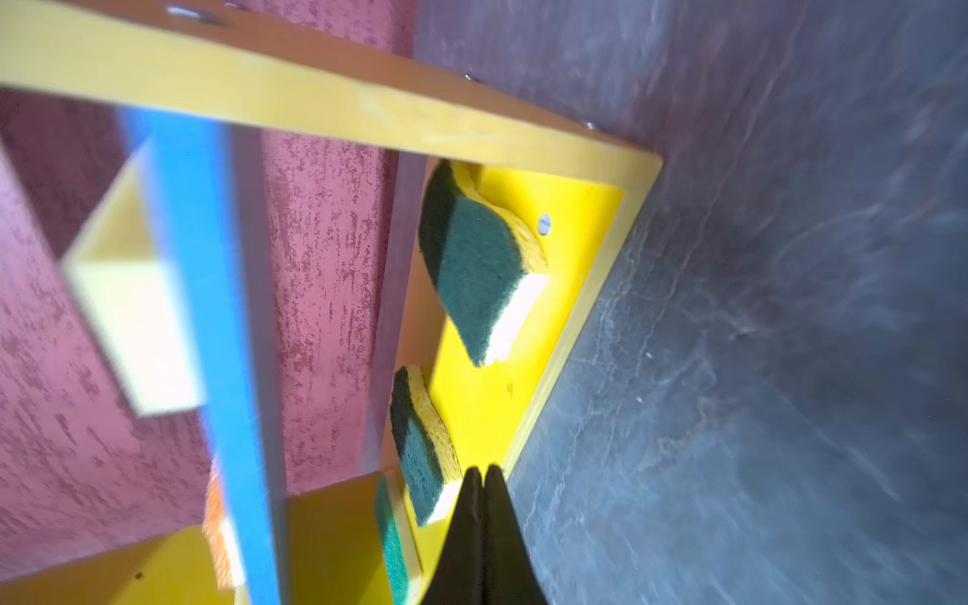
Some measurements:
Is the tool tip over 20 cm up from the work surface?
nope

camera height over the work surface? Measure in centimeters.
12.3

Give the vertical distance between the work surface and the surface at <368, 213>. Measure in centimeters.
2.1

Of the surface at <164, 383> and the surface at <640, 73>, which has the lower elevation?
surface at <640, 73>

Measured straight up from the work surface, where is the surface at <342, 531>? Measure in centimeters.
7.3

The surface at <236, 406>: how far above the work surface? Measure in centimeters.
13.7

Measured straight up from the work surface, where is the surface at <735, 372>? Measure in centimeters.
0.0

